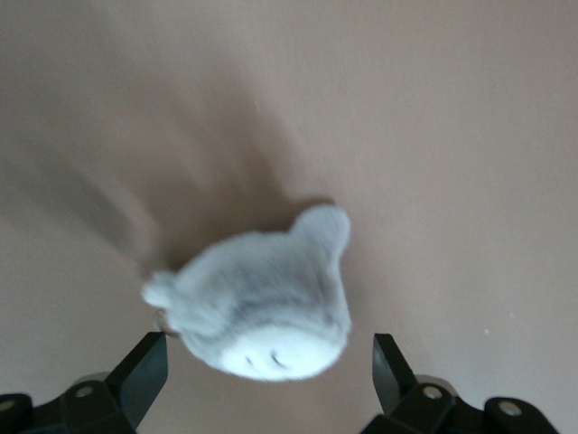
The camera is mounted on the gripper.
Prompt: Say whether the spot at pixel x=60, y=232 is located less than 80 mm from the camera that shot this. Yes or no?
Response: No.

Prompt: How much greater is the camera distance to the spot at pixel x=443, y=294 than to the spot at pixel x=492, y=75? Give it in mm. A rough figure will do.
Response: 71 mm.

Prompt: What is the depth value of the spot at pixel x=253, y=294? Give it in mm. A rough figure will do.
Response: 181 mm.

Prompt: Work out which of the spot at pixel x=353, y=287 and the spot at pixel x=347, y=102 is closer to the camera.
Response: The spot at pixel x=347, y=102.

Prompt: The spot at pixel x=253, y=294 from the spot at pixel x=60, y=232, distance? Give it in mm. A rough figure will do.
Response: 107 mm.

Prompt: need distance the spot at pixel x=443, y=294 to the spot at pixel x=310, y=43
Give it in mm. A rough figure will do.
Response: 201 mm.

